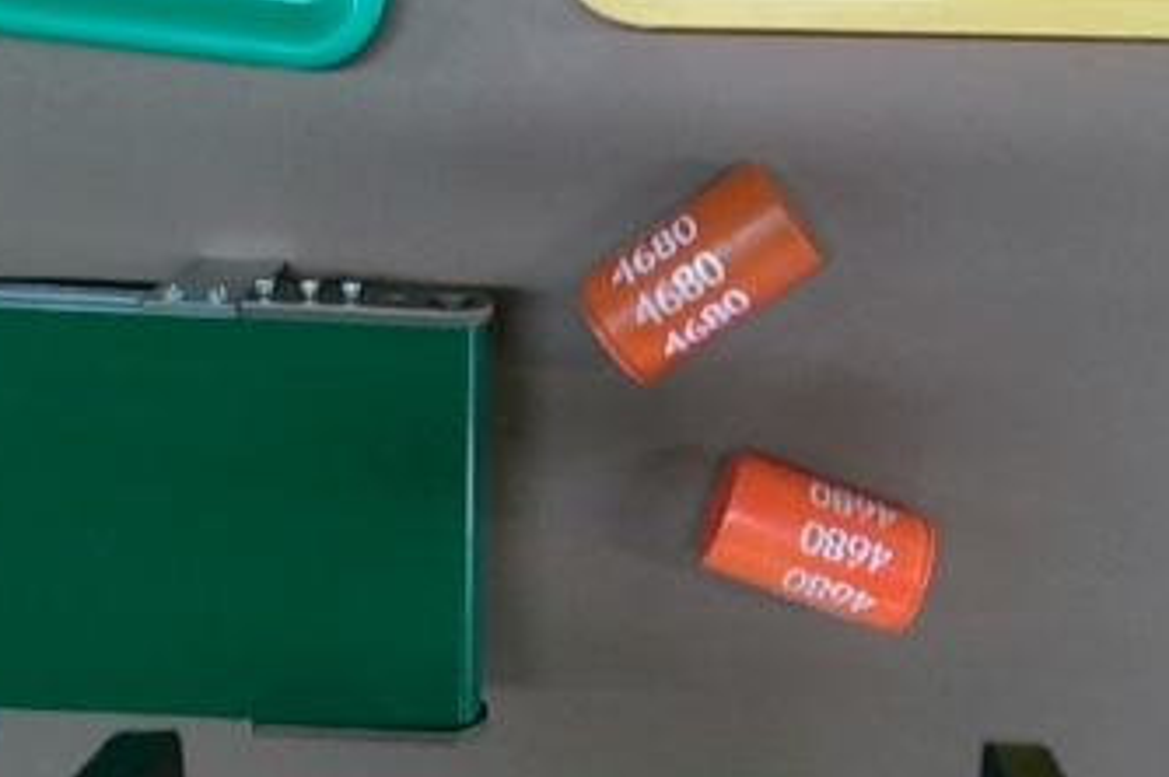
how long the orange printed cylinder near <687, 278> in real life
Answer in a sentence.

The estimated length of the orange printed cylinder near <687, 278> is 8.2 cm.

Would a 3 cm slot accommodate the orange printed cylinder near <687, 278> widthwise? (Y/N)

N

please estimate depth for the orange printed cylinder near <687, 278>
Answer in a sentence.

Along the camera's viewing axis, the orange printed cylinder near <687, 278> is 48.2 cm out.

